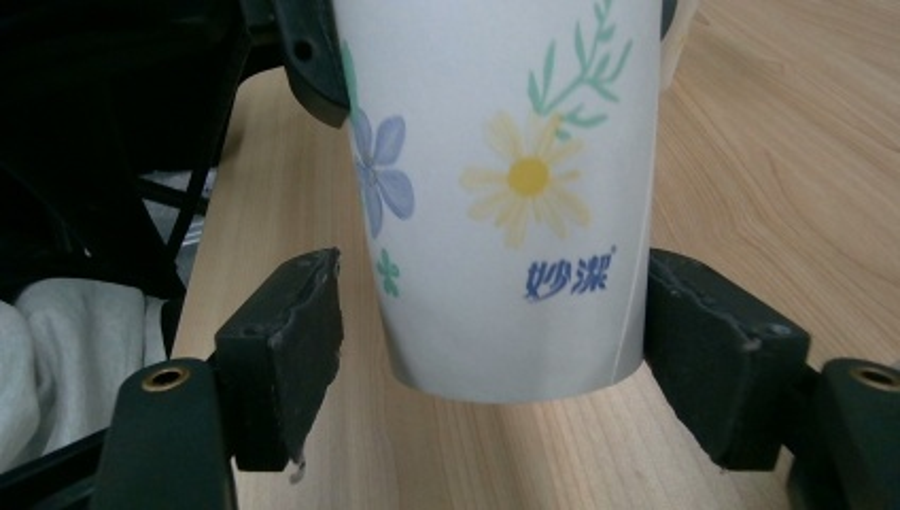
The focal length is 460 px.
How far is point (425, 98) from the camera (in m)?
0.076
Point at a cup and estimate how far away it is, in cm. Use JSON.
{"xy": [504, 88], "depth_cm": 6.2}
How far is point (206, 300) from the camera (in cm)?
27.0
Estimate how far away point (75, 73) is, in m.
0.279
